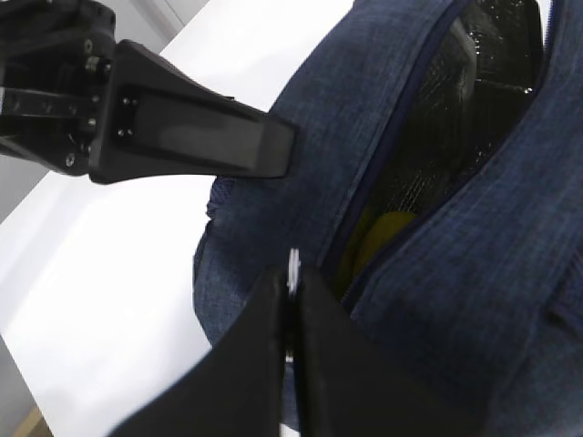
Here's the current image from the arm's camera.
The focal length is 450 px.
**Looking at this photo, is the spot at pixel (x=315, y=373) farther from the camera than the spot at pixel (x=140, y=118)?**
no

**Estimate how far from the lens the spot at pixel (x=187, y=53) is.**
72.8 cm

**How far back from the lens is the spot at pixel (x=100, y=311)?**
50.6 cm

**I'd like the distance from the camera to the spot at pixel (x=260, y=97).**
55.9 cm

